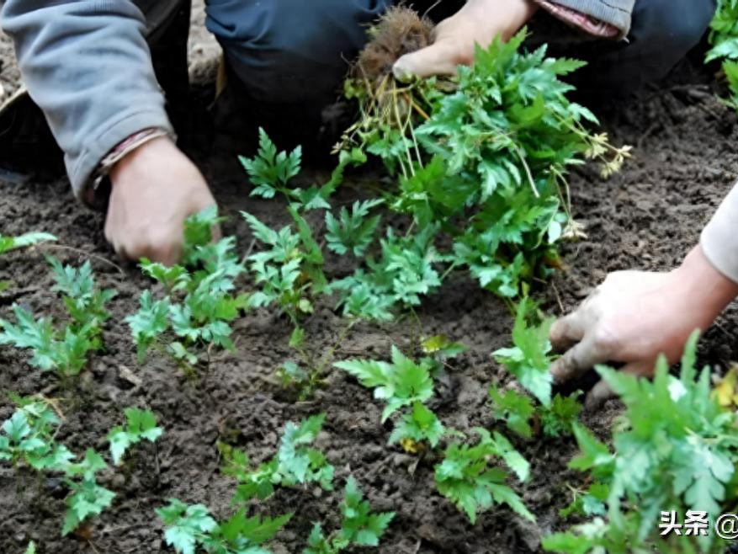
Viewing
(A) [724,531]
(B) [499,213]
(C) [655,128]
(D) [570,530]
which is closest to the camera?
(A) [724,531]

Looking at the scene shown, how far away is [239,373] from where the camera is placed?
2.28 metres

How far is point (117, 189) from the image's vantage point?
8.29 feet

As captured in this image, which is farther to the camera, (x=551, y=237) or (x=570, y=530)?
(x=551, y=237)

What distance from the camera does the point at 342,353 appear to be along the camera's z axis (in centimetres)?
231

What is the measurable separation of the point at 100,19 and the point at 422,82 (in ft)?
2.49

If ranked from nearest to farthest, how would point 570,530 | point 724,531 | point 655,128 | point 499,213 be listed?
point 724,531 → point 570,530 → point 499,213 → point 655,128

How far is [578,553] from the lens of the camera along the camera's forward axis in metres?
1.58

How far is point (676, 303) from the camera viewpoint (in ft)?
6.72

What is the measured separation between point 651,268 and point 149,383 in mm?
1153

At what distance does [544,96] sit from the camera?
2.43 meters

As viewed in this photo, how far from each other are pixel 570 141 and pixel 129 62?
1.03m

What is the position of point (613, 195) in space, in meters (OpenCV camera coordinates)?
(0.60, -0.20, 2.71)

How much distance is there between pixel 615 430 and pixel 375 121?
1.00 meters

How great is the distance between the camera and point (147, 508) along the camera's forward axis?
2080 millimetres

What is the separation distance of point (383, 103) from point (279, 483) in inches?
37.6

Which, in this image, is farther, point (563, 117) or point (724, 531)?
point (563, 117)

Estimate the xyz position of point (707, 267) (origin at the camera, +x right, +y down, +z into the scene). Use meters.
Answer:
(0.63, -0.02, 2.06)

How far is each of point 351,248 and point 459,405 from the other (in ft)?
1.59

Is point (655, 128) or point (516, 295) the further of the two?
point (655, 128)

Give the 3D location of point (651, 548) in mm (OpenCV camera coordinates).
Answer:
(430, 413, 1676)

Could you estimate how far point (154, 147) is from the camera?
254 centimetres

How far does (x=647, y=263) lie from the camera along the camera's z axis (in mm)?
2539
